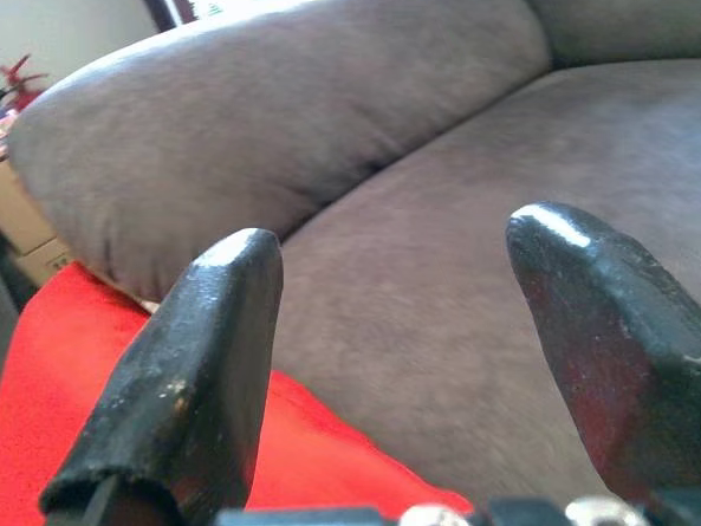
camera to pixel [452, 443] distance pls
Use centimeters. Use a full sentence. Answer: Pixel [452, 443] is at a depth of 21.9 cm.
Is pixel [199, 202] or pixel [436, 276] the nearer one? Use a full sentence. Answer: Between pixel [199, 202] and pixel [436, 276], the one more in the foreground is pixel [436, 276].
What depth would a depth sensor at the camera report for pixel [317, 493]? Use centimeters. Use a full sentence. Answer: In camera coordinates, pixel [317, 493] has a depth of 19.6 cm.
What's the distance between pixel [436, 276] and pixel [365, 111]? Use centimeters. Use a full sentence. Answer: The straight-line distance between pixel [436, 276] and pixel [365, 111] is 20.9 cm.
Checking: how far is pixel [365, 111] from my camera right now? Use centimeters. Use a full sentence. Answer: The distance between the lens and pixel [365, 111] is 43.5 cm.
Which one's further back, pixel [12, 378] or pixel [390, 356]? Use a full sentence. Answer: As for pixel [12, 378] and pixel [390, 356], the farther away is pixel [12, 378].
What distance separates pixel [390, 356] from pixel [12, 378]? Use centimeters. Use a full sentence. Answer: Measured point to point, pixel [390, 356] and pixel [12, 378] are 28.4 cm apart.
